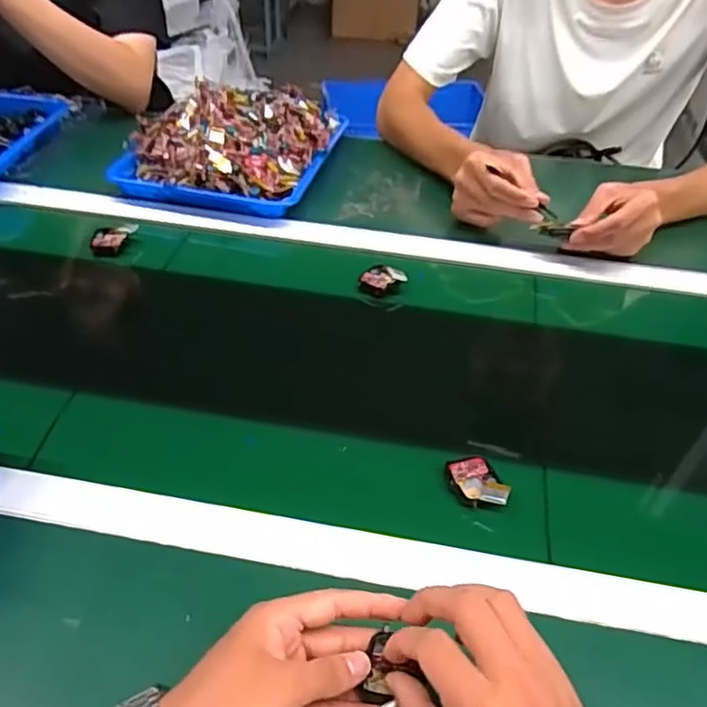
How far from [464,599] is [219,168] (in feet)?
2.083

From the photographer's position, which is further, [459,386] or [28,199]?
[459,386]

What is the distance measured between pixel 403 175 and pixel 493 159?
0.564ft

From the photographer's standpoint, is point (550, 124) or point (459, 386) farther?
point (459, 386)

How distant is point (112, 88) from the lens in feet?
3.193

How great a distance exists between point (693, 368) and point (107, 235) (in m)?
0.975

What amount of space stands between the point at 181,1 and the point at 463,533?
149.4 centimetres

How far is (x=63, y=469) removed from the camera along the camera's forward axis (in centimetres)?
47.9

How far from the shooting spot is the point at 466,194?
77.2cm

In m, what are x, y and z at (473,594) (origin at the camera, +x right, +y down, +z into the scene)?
(0.060, 0.122, 0.303)

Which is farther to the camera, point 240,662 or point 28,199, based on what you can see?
point 28,199

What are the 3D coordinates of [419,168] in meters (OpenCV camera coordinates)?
(0.088, -0.244, 0.933)

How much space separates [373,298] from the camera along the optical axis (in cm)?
69.7

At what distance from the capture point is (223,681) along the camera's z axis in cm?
29.0

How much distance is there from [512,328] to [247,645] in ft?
2.840

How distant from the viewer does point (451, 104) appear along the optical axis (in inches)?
58.42

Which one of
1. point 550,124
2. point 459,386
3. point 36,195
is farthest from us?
point 459,386

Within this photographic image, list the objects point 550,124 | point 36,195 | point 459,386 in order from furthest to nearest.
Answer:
1. point 459,386
2. point 550,124
3. point 36,195

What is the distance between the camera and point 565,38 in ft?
3.055

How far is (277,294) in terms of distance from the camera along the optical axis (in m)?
1.318

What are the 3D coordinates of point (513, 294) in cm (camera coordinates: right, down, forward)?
(19.1, -6.3, 79.1)

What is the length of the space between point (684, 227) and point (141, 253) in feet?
2.278

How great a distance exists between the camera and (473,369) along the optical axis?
3.821 feet
